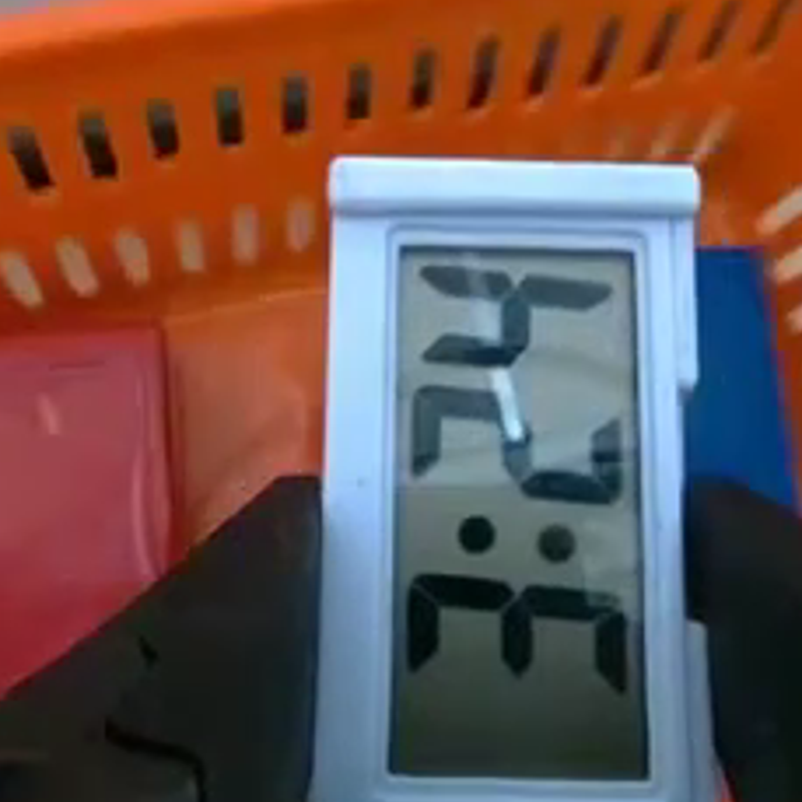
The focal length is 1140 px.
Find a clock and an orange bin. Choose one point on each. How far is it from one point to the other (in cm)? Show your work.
Clock: pixel (513, 705), depth ≈ 9.4 cm
Orange bin: pixel (40, 169), depth ≈ 12.1 cm
Offset in the image plane ≈ 6.8 cm
Depth offset = 12.1 − 9.4 = 2.7 cm
Total distance = √(offset in the image plane² + depth offset²) = √(6.8² + 2.7²) = 7.3 cm
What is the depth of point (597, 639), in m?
0.095
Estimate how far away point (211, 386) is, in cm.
15.2
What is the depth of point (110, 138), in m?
0.118
